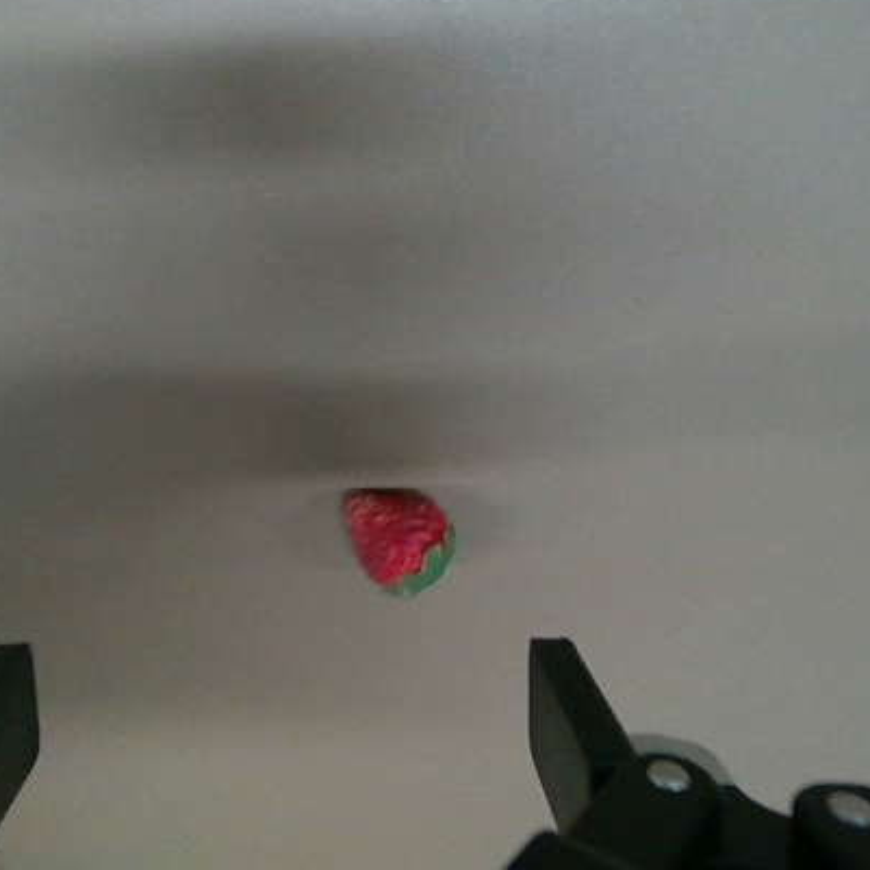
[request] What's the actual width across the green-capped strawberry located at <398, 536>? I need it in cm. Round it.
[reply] The breadth of the green-capped strawberry located at <398, 536> is about 4 centimetres.
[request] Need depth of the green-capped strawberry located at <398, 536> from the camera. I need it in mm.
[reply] The green-capped strawberry located at <398, 536> lies at roughly 275 millimetres from the camera.
